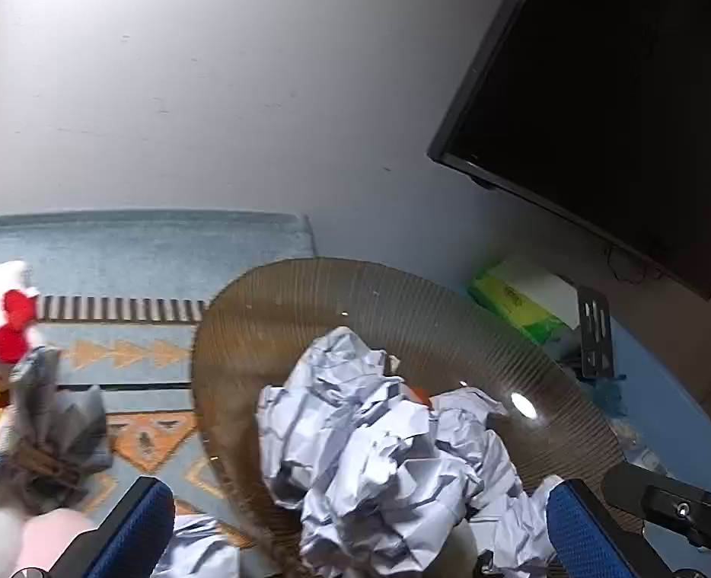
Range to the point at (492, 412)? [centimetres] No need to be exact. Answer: 30 centimetres
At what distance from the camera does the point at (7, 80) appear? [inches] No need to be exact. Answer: 10 inches
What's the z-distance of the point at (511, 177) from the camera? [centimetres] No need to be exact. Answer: 37 centimetres
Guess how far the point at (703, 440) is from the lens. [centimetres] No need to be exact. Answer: 39 centimetres
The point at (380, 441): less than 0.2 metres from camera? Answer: yes
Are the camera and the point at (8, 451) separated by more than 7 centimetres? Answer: yes
